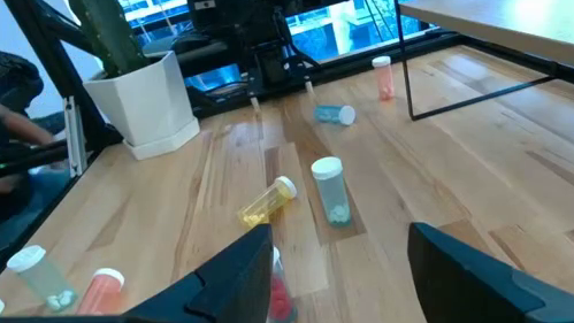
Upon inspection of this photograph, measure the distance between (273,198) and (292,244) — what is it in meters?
0.068

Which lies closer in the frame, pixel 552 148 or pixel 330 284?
pixel 330 284

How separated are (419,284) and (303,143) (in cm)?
42.2

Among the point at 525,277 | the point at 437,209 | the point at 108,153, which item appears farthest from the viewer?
the point at 108,153

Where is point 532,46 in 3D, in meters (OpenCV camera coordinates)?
(0.146, -0.069, 0.213)

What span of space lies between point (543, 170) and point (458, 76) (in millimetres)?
282

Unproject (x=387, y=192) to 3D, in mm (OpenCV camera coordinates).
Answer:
(99, 31, 362)

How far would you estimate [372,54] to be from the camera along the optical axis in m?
0.745

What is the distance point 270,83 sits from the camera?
0.719 m

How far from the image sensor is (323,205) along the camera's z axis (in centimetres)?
34.2

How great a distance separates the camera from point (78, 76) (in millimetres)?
685

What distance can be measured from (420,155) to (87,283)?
365 mm

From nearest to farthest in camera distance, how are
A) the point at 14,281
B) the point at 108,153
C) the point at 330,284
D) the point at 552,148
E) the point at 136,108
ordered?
the point at 330,284, the point at 552,148, the point at 14,281, the point at 136,108, the point at 108,153

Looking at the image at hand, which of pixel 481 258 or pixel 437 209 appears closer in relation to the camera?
pixel 481 258

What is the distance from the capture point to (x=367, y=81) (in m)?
0.660

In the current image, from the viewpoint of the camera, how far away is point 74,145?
26.19 inches

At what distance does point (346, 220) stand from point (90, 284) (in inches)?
9.27

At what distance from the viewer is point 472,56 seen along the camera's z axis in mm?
622

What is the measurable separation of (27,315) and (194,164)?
0.263 m

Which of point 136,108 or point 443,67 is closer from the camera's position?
point 136,108

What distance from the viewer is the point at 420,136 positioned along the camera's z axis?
0.441 meters

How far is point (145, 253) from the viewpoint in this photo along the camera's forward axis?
0.390 m

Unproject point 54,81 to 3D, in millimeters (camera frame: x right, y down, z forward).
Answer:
(-405, -140, 682)
